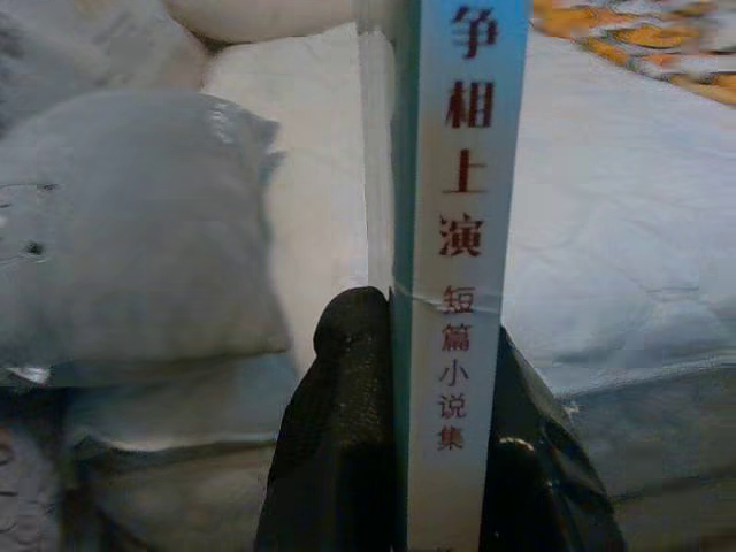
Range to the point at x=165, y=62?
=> 90.5 cm.
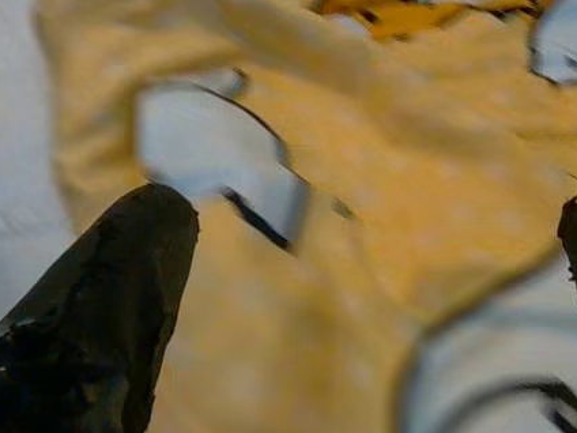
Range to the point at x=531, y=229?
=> 24.7 cm.
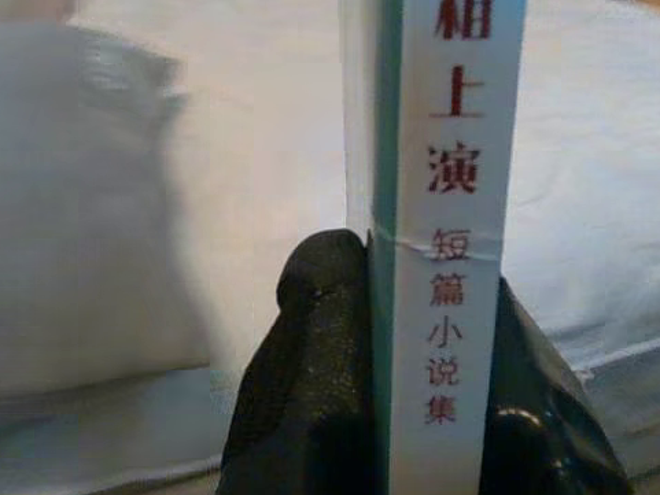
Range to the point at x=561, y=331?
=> 40.3 cm.
